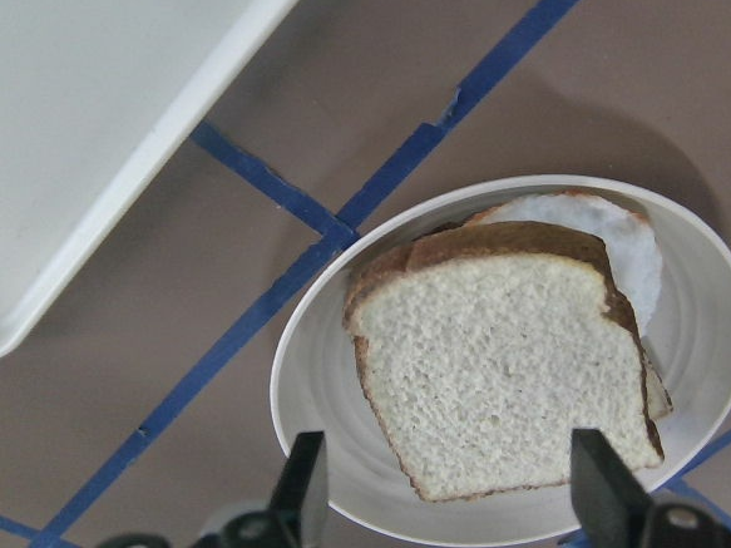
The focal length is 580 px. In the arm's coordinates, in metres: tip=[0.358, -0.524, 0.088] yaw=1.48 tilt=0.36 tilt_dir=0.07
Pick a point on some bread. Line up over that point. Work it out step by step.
Bread: at (494, 331)
Going straight down, the gripper lands at: (428, 348)
Error right in the image ≈ 0.022 m
Error up in the image ≈ 0.009 m
Image right, in the arm's axes = (cos(yaw), sin(yaw)) = (cos(1.48), sin(1.48)) = (0.091, 0.996)
Image up, in the arm's axes = (-sin(yaw), cos(yaw)) = (-0.996, 0.091)
Move = error right × image right + error up × image up = 0.022 × (0.091, 0.996) + 0.009 × (-0.996, 0.091) = (-0.007, 0.023) m
New position = tip + move = (0.358, -0.524) + (-0.007, 0.023) = (0.351, -0.501) m
Length of the move = √((-0.007)² + 0.023²) = 0.024 m
Lined up before the move (within 0.02 m)? 0.024 ≥ 0.02, so no
